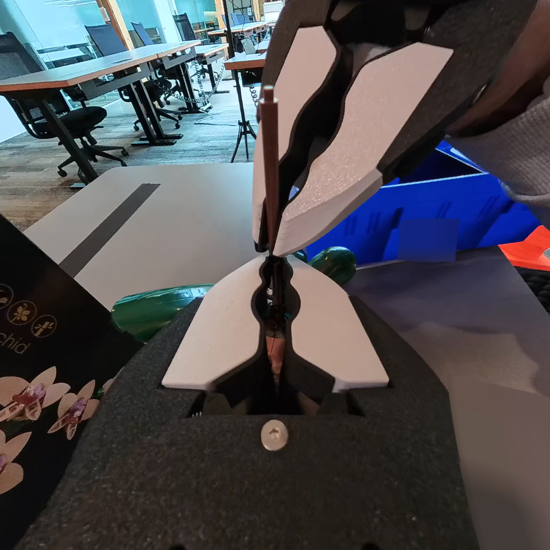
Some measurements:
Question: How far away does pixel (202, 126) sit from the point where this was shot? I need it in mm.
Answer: 3087 mm.

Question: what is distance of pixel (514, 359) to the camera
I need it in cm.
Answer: 20.2 cm.

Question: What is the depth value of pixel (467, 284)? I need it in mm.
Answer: 258 mm.

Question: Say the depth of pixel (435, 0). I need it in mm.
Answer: 75 mm.

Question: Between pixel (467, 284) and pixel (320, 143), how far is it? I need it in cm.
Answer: 25.2 cm.

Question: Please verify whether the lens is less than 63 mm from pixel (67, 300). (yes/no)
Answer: No.

